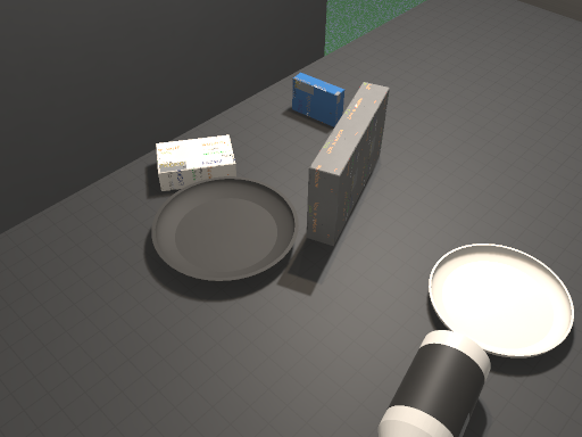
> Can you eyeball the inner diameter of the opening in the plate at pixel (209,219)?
144 mm
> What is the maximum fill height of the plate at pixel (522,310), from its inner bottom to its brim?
11 mm
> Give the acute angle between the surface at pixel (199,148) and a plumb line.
90 deg
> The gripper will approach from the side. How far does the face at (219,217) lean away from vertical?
90 deg
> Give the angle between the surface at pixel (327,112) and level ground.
90 deg
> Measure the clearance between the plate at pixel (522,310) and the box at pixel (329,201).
102 mm
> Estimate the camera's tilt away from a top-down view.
45 deg
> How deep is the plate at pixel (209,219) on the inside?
13 mm
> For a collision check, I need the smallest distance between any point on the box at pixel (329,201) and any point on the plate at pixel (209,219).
8 mm
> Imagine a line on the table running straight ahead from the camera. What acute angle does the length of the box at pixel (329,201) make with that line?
23 deg
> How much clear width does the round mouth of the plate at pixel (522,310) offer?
128 mm
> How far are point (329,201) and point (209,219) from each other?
140 mm
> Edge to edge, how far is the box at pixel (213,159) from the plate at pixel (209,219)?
7 mm
